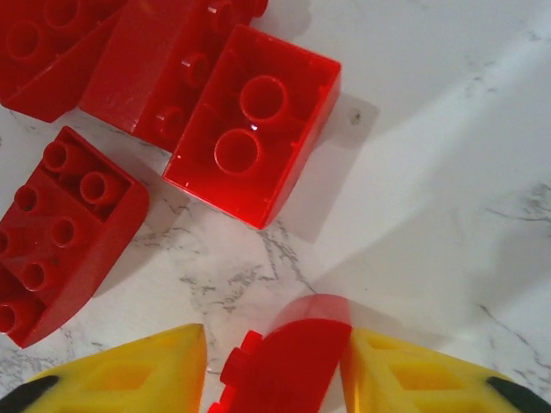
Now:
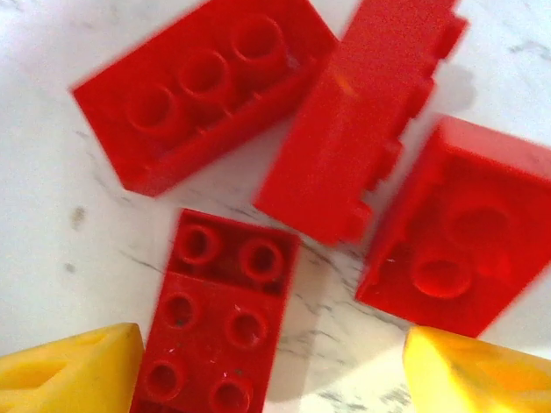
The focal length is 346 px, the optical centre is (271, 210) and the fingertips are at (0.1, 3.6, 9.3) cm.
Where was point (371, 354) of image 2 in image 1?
[222, 246]
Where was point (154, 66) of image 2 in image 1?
[24, 5]
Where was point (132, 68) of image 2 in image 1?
[7, 8]
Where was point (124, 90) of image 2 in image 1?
[3, 27]
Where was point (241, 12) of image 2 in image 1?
out of view
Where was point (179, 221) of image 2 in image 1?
[56, 137]
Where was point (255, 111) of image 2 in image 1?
[93, 36]
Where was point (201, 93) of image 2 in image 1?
[60, 26]
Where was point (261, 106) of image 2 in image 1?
[99, 31]
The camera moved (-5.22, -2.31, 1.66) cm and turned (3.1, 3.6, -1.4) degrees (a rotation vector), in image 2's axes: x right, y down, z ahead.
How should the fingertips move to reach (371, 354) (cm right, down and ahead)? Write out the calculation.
In image 1: (222, 246)
Lens distortion: small
With the camera's turn undone = (222, 246) rotated by (-3.1, -3.6, 1.4) degrees = (198, 264)
Shift in x = 198 - 371 = -173 px
Pixels from centre = 198 - 271 = -73 px
Depth = (focal length · move right - pixels from centre · move ahead) / shift = (346 · (-5.22) - (-73) · 1.66) / (-173) = (-1806.12 - (-121.18)) / (-173) = -1684.94 / (-173) = 9.7 cm
Right of the camera = (x - centre x) · depth / focal length = (371 - 271) · 9.7 / 346 = 2.8 cm
Down from the camera = (y - centre y) · depth / focal length = (354 - 210) · 9.7 / 346 = 4.0 cm
From the fingertips = (right, down, depth) - fingertips = (2.8, 4.0, 9.7) - (0.1, 3.6, 9.3) = (2.7, 0.4, 0.4) cm
Would the fingertips close on that exact spot? maybe
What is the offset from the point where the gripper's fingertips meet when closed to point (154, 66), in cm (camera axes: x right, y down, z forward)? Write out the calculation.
In image 1: (24, 5)
Lens distortion: small
With the camera's turn undone = (24, 5) rotated by (-3.1, -3.6, 1.4) degrees = (3, 14)
Shift in x = 3 - 154 = -151 px
Pixels from centre = 3 - 271 = -268 px
Depth = (focal length · move right - pixels from centre · move ahead) / shift = (346 · (-5.22) - (-268) · 1.66) / (-151) = (-1806.12 - (-444.88)) / (-151) = -1361.24 / (-151) = 9.0 cm
Right of the camera = (x - centre x) · depth / focal length = (154 - 271) · 9.0 / 346 = -3.0 cm
Down from the camera = (y - centre y) · depth / focal length = (66 - 210) · 9.0 / 346 = -3.7 cm
From the fingertips = (right, down, depth) - fingertips = (-3.0, -3.7, 9.0) - (0.1, 3.6, 9.3) = (-3.1, -7.3, -0.3) cm
Would the fingertips close on that exact spot? no
